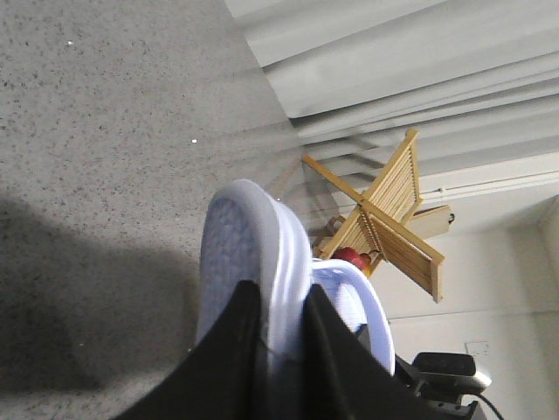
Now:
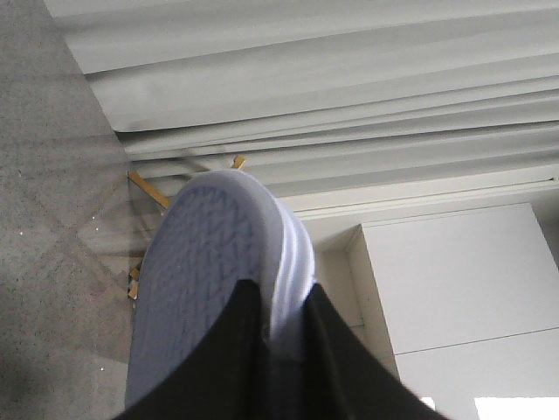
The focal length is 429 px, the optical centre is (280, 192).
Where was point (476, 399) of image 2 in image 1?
out of view
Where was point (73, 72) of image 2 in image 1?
[253, 66]
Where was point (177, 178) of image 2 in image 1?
[346, 157]
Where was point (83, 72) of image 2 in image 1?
[260, 65]
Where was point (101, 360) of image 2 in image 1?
hidden
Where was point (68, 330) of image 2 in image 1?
hidden
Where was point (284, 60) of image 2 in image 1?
[461, 16]
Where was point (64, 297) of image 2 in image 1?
hidden
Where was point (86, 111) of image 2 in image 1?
[265, 101]
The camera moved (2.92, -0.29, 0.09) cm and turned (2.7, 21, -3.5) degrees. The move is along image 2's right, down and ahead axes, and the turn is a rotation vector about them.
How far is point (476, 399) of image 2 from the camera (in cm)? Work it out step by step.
In image 1: out of view, so can't triangulate
Estimated depth ≈ 144.3 cm
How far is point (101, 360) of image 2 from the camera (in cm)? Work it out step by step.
In image 1: hidden, so can't triangulate
Estimated depth ≈ 72.5 cm
